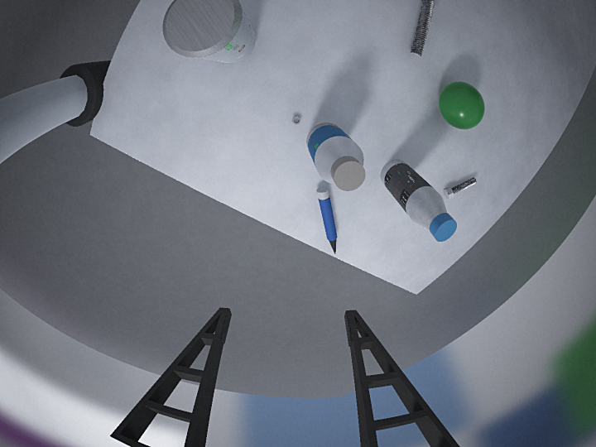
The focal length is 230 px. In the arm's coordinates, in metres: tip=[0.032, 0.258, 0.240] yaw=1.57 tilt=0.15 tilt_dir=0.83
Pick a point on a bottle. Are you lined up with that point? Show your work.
Bottle: at (336, 156)
Spot straight below the gripper: (276, 150)
Error right in the image ≈ 0.054 m
Error up in the image ≈ 0.024 m (measured parallel to the ground, though from here the point appears below the landing spot)
Image right, in the arm's axes = (cos(yaw), sin(yaw)) = (cos(1.57), sin(1.57)) = (0.001, 1.000)
Image up, in the arm's axes = (-sin(yaw), cos(yaw)) = (-1.000, 0.001)
Move = error right × image right + error up × image up = 0.054 × (0.001, 1.000) + 0.024 × (-1.000, 0.001) = (-0.024, 0.054) m
Goal = tip + move = (0.032, 0.258) + (-0.024, 0.054) = (0.008, 0.312) m
Length of the move = √((-0.024)² + 0.054²) = 0.059 m
Lined up (within 0.02 m)? 0.059 ≥ 0.02, so no
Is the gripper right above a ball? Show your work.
Ball: at (461, 105)
Spot straight below the gripper: (276, 150)
Error right in the image ≈ 0.220 m
Error up in the image ≈ 0.088 m
Image right, in the arm's axes = (cos(yaw), sin(yaw)) = (cos(1.57), sin(1.57)) = (0.001, 1.000)
Image up, in the arm's axes = (-sin(yaw), cos(yaw)) = (-1.000, 0.001)
Move = error right × image right + error up × image up = 0.220 × (0.001, 1.000) + 0.088 × (-1.000, 0.001) = (-0.088, 0.220) m
Goal = tip + move = (0.032, 0.258) + (-0.088, 0.220) = (-0.056, 0.478) m
Length of the move = √((-0.088)² + 0.220²) = 0.237 m
Lined up (within 0.02 m)? 0.237 ≥ 0.02, so no
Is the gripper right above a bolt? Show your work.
Bolt: at (423, 26)
Spot straight below the gripper: (276, 150)
Error right in the image ≈ 0.177 m
Error up in the image ≈ 0.179 m
Image right, in the arm's axes = (cos(yaw), sin(yaw)) = (cos(1.57), sin(1.57)) = (0.001, 1.000)
Image up, in the arm's axes = (-sin(yaw), cos(yaw)) = (-1.000, 0.001)
Move = error right × image right + error up × image up = 0.177 × (0.001, 1.000) + 0.179 × (-1.000, 0.001) = (-0.179, 0.177) m
Goal = tip + move = (0.032, 0.258) + (-0.179, 0.177) = (-0.147, 0.435) m
Length of the move = √((-0.179)² + 0.177²) = 0.252 m
Lined up (within 0.02 m)? 0.252 ≥ 0.02, so no
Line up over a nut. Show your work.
Nut: at (298, 122)
Spot straight below the gripper: (276, 150)
Error right in the image ≈ 0.028 m
Error up in the image ≈ 0.038 m
Image right, in the arm's axes = (cos(yaw), sin(yaw)) = (cos(1.57), sin(1.57)) = (0.001, 1.000)
Image up, in the arm's axes = (-sin(yaw), cos(yaw)) = (-1.000, 0.001)
Move = error right × image right + error up × image up = 0.028 × (0.001, 1.000) + 0.038 × (-1.000, 0.001) = (-0.038, 0.028) m
Goal = tip + move = (0.032, 0.258) + (-0.038, 0.028) = (-0.006, 0.286) m
Length of the move = √((-0.038)² + 0.028²) = 0.047 m
Already lined up (within 0.02 m)? 0.047 ≥ 0.02, so no
